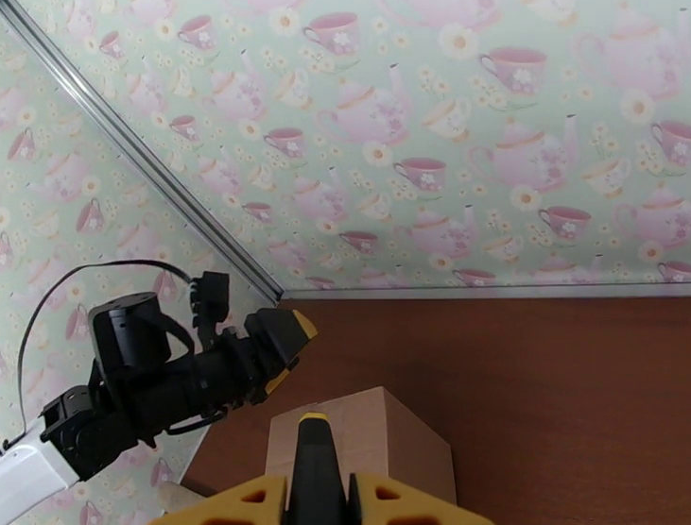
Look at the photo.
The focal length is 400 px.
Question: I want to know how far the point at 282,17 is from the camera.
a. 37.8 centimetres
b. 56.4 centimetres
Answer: a.

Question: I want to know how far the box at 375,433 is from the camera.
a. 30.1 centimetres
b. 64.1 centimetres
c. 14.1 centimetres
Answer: a.

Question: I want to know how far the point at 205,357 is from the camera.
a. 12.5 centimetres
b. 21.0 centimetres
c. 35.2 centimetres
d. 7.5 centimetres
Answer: c.

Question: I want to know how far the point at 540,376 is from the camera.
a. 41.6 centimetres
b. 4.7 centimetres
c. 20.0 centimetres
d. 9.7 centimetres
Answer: a.

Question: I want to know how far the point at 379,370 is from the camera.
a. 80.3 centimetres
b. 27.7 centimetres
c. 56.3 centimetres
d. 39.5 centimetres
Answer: c.

